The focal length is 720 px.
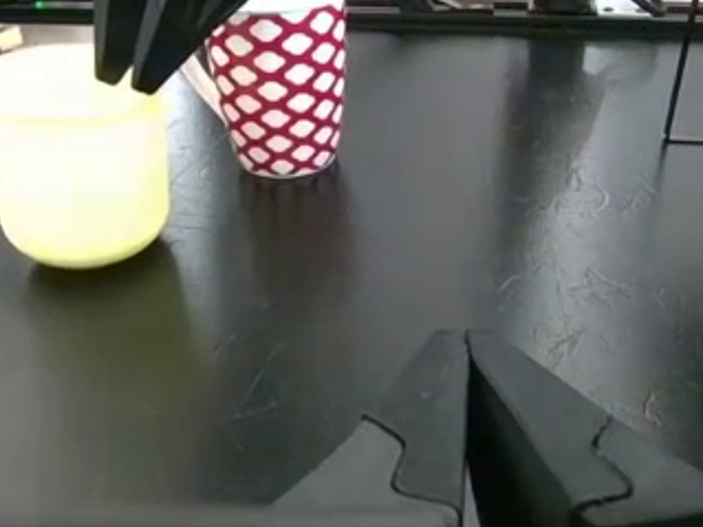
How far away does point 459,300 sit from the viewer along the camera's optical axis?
0.341m

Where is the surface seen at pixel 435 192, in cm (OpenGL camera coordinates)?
(5.2, 4.3, -43.1)

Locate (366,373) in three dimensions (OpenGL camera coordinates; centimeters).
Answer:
(0.7, -4.6, -30.2)

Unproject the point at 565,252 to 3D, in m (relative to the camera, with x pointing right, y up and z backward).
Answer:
(0.114, 0.006, -0.371)

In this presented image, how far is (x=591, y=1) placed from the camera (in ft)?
2.298

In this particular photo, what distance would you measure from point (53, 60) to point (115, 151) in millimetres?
69

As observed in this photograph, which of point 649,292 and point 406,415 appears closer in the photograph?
point 406,415

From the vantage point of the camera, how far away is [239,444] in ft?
0.900

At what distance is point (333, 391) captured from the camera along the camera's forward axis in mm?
295

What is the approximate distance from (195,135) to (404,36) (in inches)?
11.52

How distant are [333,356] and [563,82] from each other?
37.9 centimetres

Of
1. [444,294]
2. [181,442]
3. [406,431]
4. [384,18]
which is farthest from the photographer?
[384,18]

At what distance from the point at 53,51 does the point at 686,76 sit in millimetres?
495

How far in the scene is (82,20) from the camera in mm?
808

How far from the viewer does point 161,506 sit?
0.252 metres

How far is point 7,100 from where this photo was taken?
0.345m

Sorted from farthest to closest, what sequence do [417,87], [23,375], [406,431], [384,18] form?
[384,18] → [417,87] → [23,375] → [406,431]

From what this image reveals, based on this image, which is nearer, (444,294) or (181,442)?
(181,442)

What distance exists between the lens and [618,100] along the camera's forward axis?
54.4cm

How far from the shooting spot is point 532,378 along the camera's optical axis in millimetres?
82

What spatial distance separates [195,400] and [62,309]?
0.100m

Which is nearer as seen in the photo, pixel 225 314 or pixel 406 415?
pixel 406 415

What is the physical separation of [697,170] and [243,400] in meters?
0.325
